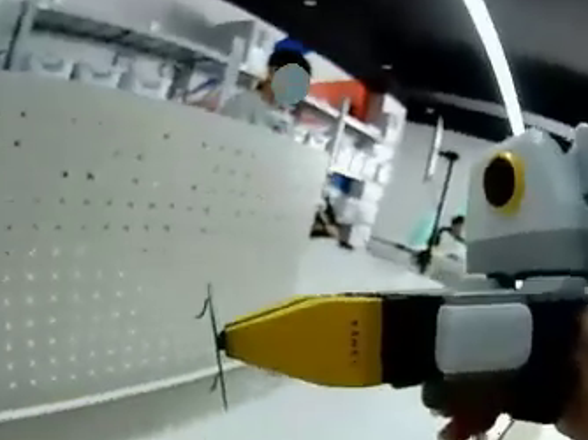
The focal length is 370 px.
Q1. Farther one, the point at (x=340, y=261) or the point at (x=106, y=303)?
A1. the point at (x=340, y=261)

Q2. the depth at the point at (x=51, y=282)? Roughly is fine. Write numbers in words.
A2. thirty-one centimetres

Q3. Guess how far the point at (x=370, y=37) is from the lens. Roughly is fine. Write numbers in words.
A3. three hundred forty-eight centimetres

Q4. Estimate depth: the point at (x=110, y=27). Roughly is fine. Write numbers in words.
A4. one hundred ninety-five centimetres

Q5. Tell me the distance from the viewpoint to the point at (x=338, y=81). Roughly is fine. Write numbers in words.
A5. four hundred thirty-six centimetres

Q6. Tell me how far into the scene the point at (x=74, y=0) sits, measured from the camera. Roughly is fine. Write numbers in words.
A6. two hundred five centimetres

